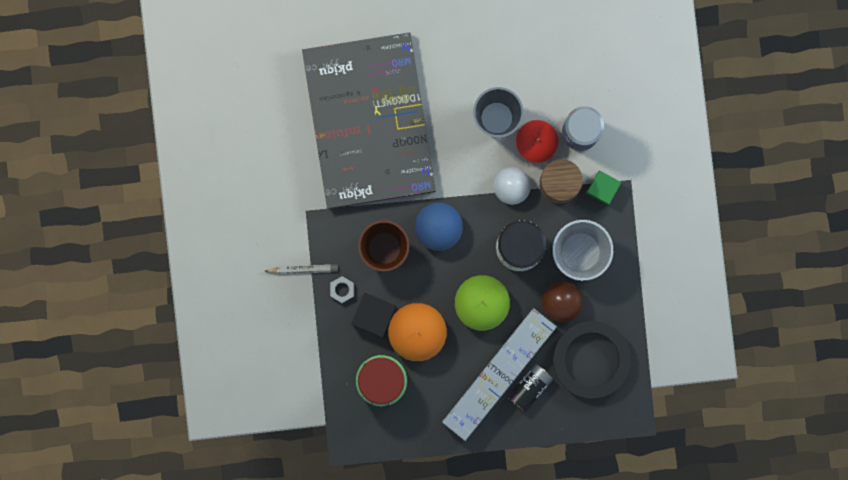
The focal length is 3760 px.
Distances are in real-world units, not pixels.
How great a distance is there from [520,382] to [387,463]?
2.746ft

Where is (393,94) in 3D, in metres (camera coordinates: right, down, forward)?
(-0.042, -0.202, 5.222)

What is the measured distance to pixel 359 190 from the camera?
5217 millimetres

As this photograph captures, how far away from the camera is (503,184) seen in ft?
17.062

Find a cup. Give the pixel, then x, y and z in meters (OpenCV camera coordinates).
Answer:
(383,245), at (-0.057, 0.008, 5.242)

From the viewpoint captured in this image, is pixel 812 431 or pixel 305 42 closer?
pixel 305 42

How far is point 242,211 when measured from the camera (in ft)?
17.220

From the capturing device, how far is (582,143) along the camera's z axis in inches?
201.58

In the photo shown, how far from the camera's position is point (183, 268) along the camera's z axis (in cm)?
524.5

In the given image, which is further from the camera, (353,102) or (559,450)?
(559,450)

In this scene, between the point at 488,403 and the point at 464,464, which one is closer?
the point at 488,403

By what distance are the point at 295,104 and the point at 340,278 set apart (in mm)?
253

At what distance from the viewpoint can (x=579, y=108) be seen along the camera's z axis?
5122 millimetres

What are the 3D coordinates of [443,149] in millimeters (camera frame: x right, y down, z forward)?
(27, -127, 5252)

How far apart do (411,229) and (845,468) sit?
3.612 feet

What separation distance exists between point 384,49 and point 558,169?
0.298 meters

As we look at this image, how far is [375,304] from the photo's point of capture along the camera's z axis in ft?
17.044

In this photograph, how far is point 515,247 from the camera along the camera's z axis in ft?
16.809
